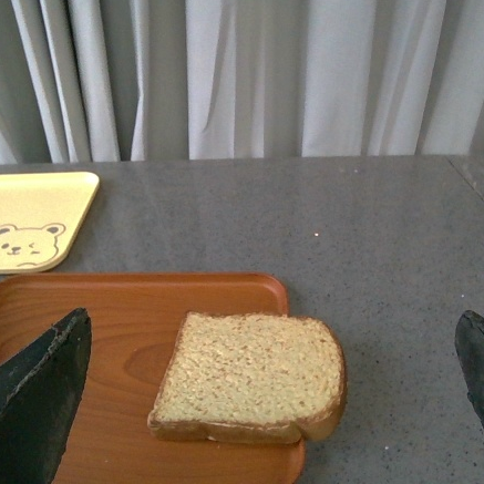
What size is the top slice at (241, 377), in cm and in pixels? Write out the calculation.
Actual size: about 14.1 cm
Edges: (164, 376), (344, 379)
Size in the image = sqrt((344 - 164)^2 + (379 - 376)^2) = 180 px
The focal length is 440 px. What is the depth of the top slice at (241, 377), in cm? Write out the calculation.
Distance from the camera = focal length * actual size / size in the image = 440 * 14.1 / 180 = 34.5 cm
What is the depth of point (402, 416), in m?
0.341
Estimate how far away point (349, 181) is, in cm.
65.2
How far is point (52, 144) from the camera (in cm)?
69.9
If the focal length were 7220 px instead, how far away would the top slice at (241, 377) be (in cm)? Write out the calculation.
Distance from the camera = focal length * actual size / size in the image = 7220 * 14.1 / 180 = 565.6 cm
